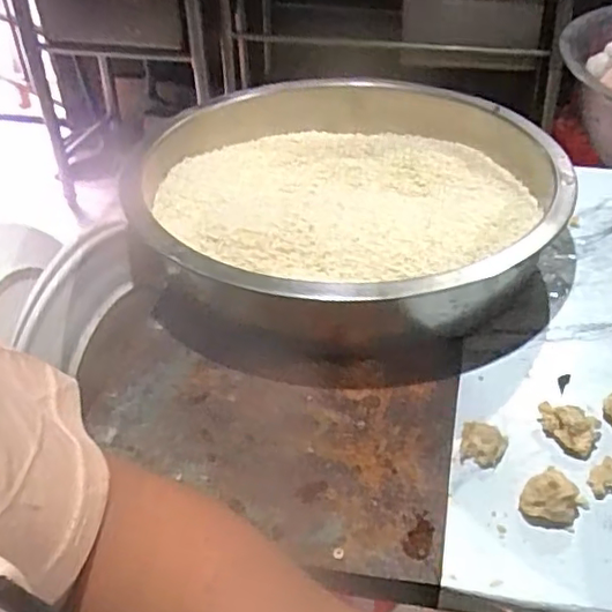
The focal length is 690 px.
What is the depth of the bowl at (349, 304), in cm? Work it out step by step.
Opposite edges: (120, 204), (576, 204)
Actual size ≈ 41.2 cm
Size in pixels = 576 − 120 = 456 px
Depth = focal length × actual size ÷ size in pixels = 690 × 41.2 ÷ 456 = 62.3 cm
